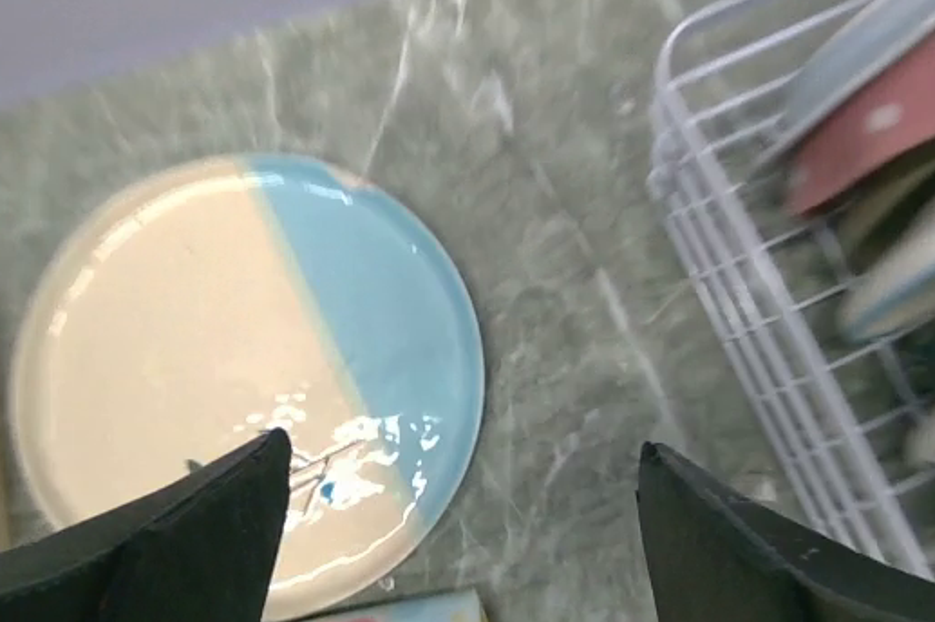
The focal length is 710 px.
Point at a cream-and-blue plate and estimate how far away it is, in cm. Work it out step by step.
Location: (243, 297)
Opposite edges: (45, 277), (465, 469)
Size in the image = √((465 − 45)² + (469 − 277)²) = 462 px
Physical size ≈ 21.1 cm
Distance = focal length × physical size ÷ size in the image = 710 × 21.1 ÷ 462 = 32.4 cm
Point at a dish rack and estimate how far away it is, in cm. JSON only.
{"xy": [838, 405], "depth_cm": 21.8}
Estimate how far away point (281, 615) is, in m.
0.30
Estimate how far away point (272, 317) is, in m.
0.32
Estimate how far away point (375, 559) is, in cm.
30.8
